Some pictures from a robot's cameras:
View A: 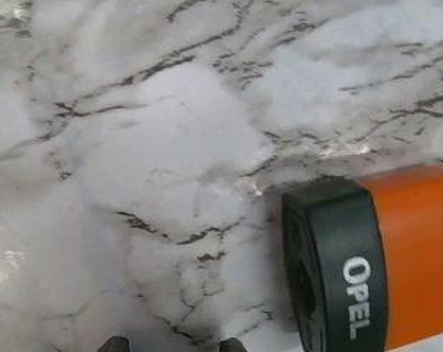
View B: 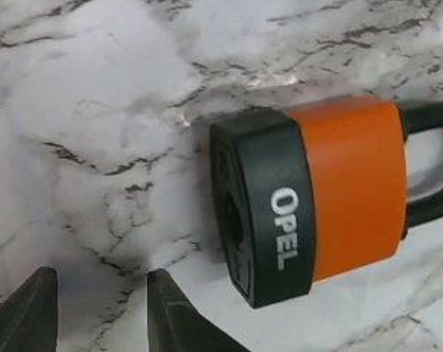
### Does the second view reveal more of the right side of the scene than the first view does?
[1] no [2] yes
2

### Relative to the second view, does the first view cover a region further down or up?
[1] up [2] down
1

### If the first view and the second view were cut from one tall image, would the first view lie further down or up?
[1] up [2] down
1

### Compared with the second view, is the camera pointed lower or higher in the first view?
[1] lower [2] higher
2

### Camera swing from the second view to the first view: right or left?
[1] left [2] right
1

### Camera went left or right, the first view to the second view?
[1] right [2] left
1

